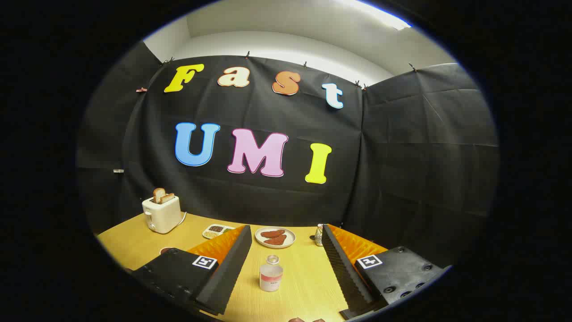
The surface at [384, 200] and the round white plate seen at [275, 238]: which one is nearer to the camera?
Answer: The round white plate seen at [275, 238], by the look of it.
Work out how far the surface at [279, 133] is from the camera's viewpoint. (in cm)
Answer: 88.6 cm, roughly.
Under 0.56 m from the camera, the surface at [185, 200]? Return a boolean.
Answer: false
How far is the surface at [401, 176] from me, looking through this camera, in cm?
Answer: It's 71.2 cm away.
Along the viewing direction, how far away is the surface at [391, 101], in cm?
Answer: I'd say 79.8 cm.
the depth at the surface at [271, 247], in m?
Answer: I'd say 0.533 m.
